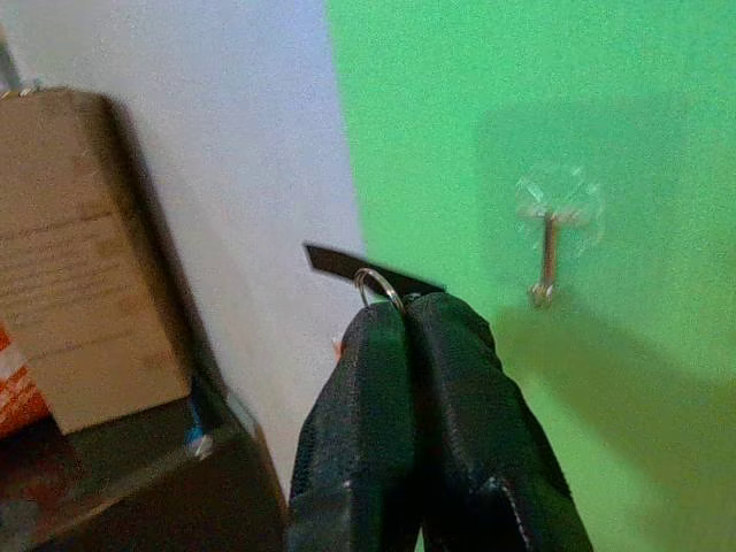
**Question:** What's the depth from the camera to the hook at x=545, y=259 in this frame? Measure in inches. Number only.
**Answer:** 4.8

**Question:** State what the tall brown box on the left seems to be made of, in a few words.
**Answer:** Brown cardboard

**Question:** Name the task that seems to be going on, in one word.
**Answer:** Hanging

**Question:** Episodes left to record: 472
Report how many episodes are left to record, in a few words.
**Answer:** 472 episodes

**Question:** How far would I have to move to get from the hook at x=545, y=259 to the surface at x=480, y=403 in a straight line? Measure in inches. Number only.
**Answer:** 2.7

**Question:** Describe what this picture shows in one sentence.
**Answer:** A black gripper holds a metal ring with a dark flat strip near a hook on a bright green wall, with a cardboard box standing on a dark surface to the left.

